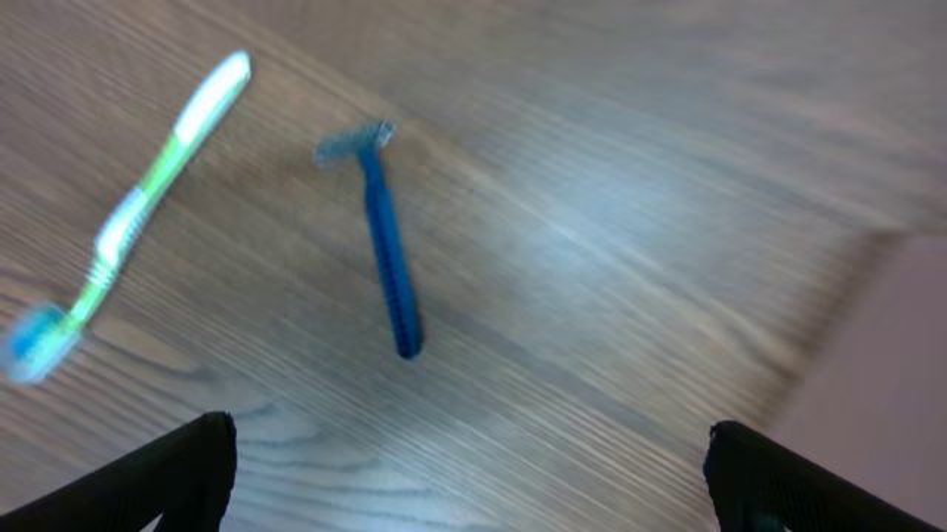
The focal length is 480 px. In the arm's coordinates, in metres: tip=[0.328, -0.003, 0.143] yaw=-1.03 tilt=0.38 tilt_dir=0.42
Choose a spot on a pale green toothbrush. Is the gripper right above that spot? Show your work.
Pale green toothbrush: at (48, 330)
Going straight down, the gripper lands at: (458, 311)
Gap right in the picture ≈ -0.200 m
Gap up in the picture ≈ -0.011 m
Picture right, in the arm's axes = (cos(yaw), sin(yaw)) = (cos(-1.03), sin(-1.03)) = (0.515, -0.857)
Picture up, in the arm's axes = (-sin(yaw), cos(yaw)) = (0.857, 0.515)
Move = gap right * picture right + gap up * picture up = -0.200 * (0.515, -0.857) + (-0.011) * (0.857, 0.515) = (-0.112, 0.166) m
Target = tip + move = (0.328, -0.003) + (-0.112, 0.166) = (0.216, 0.163) m
Distance to move = sqrt((-0.112)^2 + 0.166^2) = 0.200 m
Lined up (within 0.02 m)? 0.200 >= 0.02, so no
